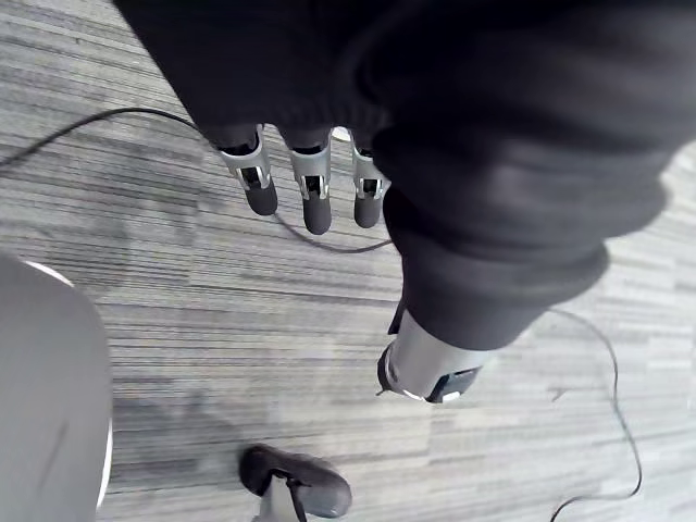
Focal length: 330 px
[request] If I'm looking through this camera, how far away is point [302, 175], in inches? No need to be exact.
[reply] 7 in
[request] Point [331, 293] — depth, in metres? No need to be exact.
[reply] 0.61 m
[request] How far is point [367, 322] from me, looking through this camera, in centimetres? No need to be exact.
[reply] 64 cm
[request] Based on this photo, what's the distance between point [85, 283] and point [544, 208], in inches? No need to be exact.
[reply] 24 in
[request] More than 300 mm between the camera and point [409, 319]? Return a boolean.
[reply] False
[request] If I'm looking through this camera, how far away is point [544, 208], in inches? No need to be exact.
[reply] 3 in
